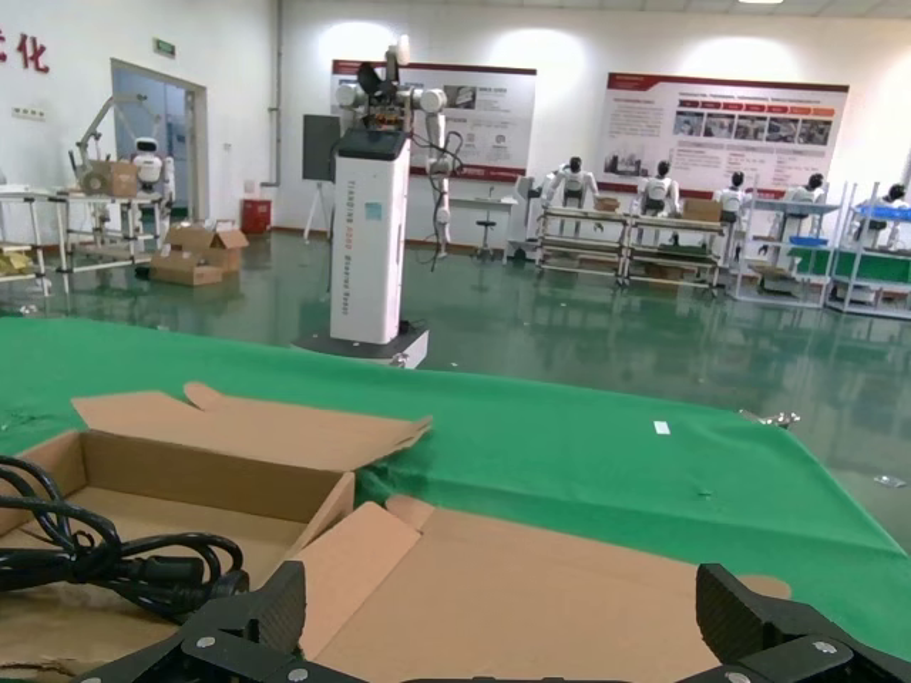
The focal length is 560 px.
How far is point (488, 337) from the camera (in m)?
3.877
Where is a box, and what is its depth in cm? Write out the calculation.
Position in the image: (698, 209)
Edge pixels: (683, 208), (721, 212)
Apparent size = √((721 − 683)² + (212 − 208)²) = 38 px
Actual size ≈ 38.0 cm
Depth = focal length × actual size ÷ apparent size = 560 × 38.0 ÷ 38 = 560.0 cm
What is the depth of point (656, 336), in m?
4.216
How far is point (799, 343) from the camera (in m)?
4.278
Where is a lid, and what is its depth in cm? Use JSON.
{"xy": [258, 430], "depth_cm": 59.4}
